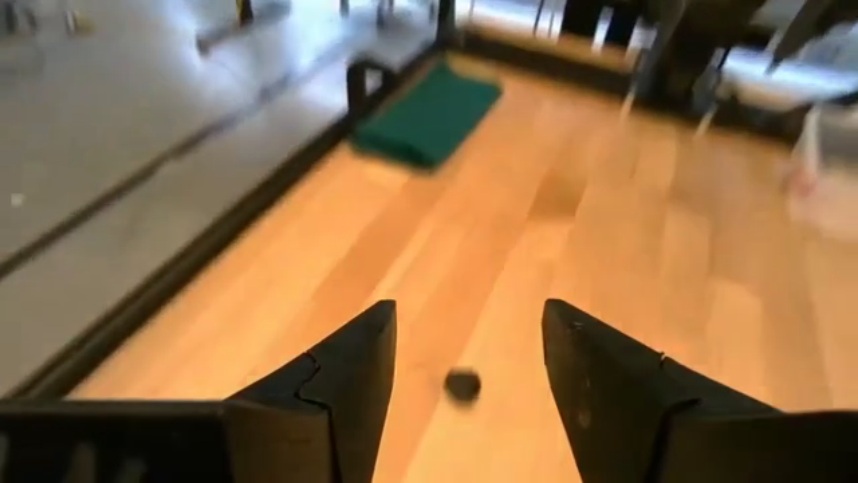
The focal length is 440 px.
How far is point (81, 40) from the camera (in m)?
2.131
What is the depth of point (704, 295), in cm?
40.8
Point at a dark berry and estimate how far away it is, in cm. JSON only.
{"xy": [461, 384], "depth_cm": 33.1}
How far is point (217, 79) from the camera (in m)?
1.986
